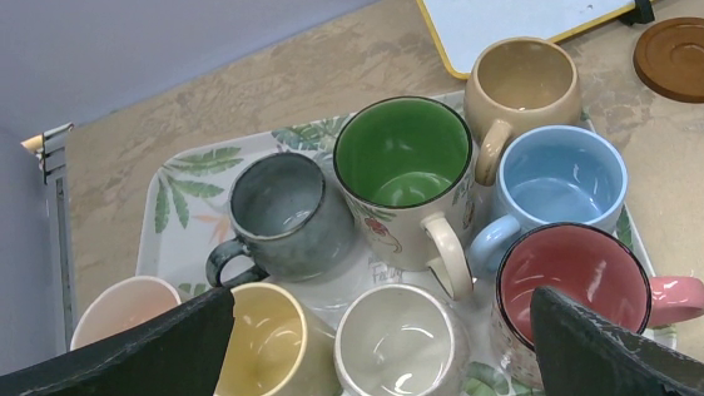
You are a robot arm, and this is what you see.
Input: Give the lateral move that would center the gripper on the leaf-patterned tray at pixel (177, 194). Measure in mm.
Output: 231 millimeters to the left
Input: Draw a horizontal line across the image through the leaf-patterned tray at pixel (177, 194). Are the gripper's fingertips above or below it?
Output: below
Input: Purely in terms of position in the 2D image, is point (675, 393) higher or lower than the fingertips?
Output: lower
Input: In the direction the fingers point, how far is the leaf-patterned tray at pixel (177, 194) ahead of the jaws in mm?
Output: 280 millimeters
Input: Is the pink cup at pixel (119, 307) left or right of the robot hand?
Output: left
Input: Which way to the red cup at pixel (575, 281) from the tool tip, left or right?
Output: right
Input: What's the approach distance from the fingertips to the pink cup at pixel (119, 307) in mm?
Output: 117 millimeters
